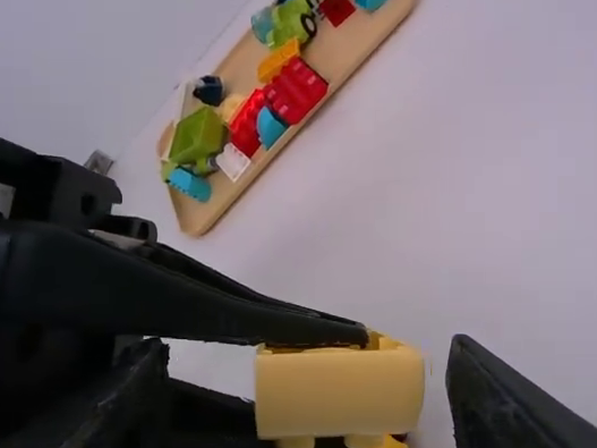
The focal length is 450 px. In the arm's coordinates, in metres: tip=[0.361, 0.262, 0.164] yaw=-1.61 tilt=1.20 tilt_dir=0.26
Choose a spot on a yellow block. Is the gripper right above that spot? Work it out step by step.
Yellow block: pixel (338, 391)
Going straight down, the gripper lands at: (308, 362)
Gap right in the image ≈ 0.006 m
Gap up in the image ≈ -0.007 m
Image right, in the arm's axes = (cos(yaw), sin(yaw)) = (cos(-1.61), sin(-1.61)) = (-0.039, -0.999)
Image up, in the arm's axes = (-sin(yaw), cos(yaw)) = (0.999, -0.039)
Move = gap right × image right + gap up × image up = 0.006 × (-0.039, -0.999) + (-0.007) × (0.999, -0.039) = (-0.007, -0.006) m
Target = tip + move = (0.361, 0.262) + (-0.007, -0.006) = (0.354, 0.256) m
Distance to move = √((-0.007)² + (-0.006)²) = 0.009 m
Lined up (within 0.02 m)? 0.009 < 0.02, so yes
